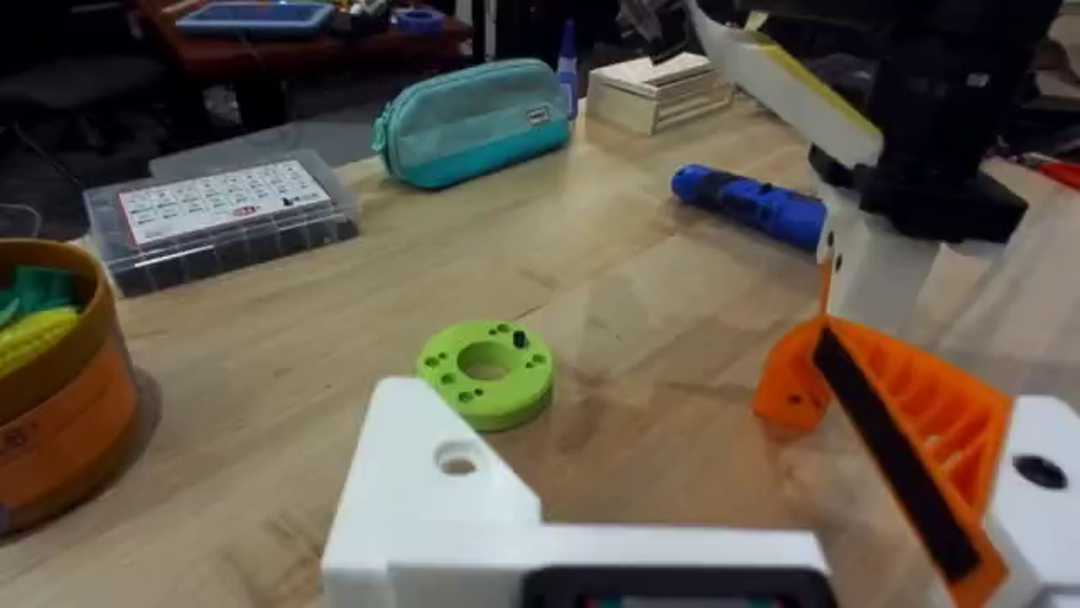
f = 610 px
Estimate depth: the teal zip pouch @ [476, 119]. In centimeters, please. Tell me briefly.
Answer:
Seen from the camera, the teal zip pouch @ [476, 119] lies at a depth of 64.2 cm.
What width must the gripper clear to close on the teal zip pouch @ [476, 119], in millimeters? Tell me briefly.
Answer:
The width of the teal zip pouch @ [476, 119] is 103 mm.
